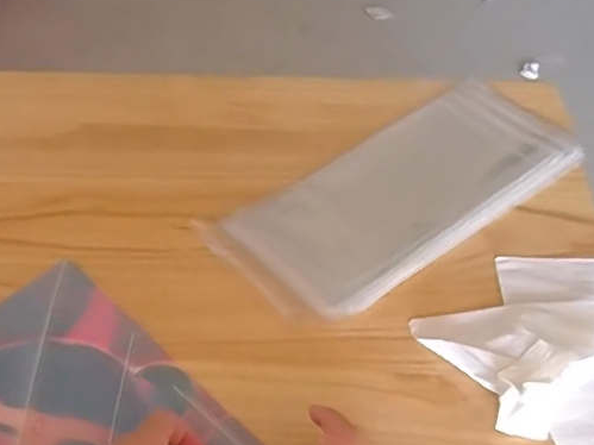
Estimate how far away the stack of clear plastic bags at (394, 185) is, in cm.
64.6
